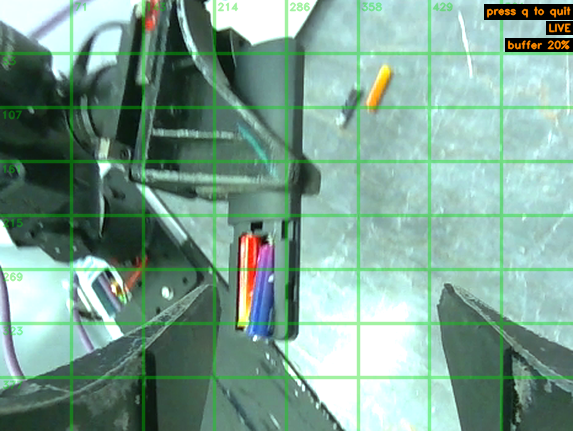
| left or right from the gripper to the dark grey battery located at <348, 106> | right |
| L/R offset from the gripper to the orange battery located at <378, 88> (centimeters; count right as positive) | +4.6 |
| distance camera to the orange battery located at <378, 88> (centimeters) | 44.5 |
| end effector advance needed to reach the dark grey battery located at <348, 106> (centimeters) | 30.3 |
